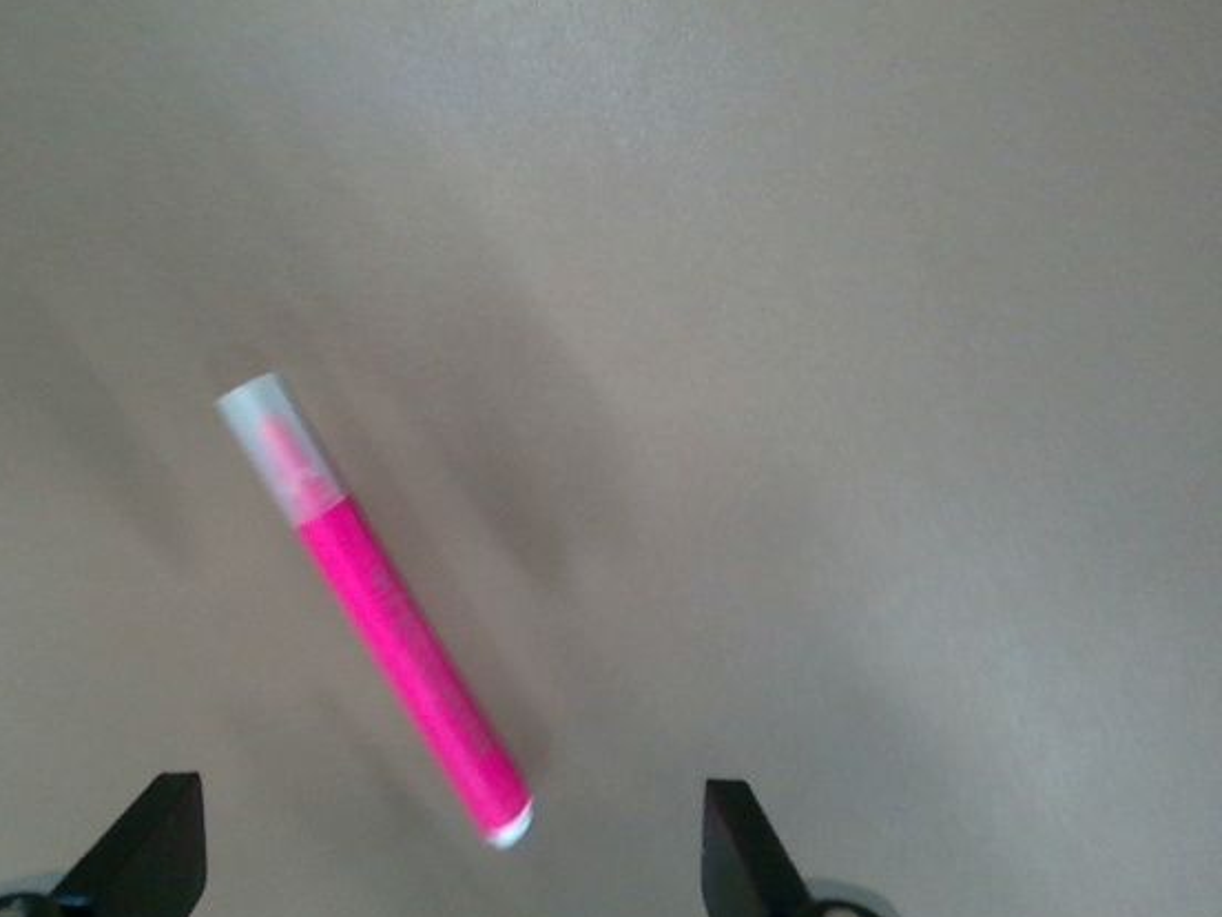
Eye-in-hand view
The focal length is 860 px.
Can I get the width of the magenta pen (inches)? Just the number.
Answer:
0.6
